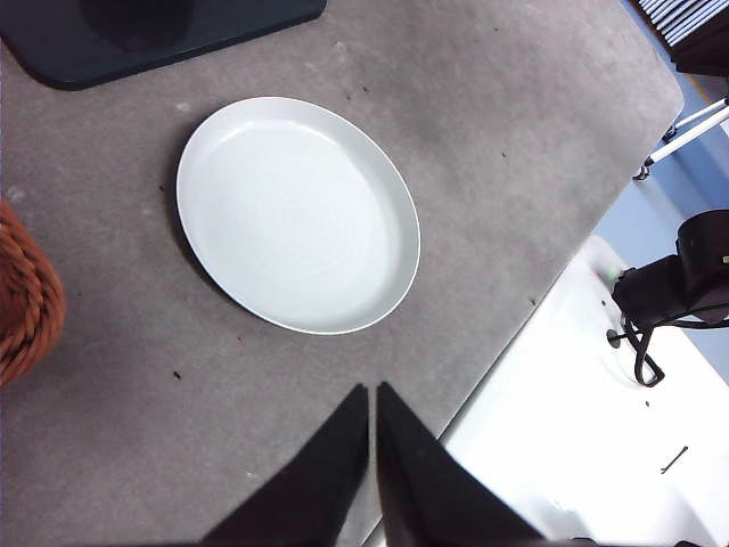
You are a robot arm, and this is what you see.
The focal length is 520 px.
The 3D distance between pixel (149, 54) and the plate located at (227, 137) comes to 7.7 cm.
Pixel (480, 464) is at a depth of 38.8 cm.
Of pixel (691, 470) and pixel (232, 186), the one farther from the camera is pixel (691, 470).
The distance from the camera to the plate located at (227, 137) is 37.1 cm.
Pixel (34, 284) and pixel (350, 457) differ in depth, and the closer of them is pixel (350, 457).
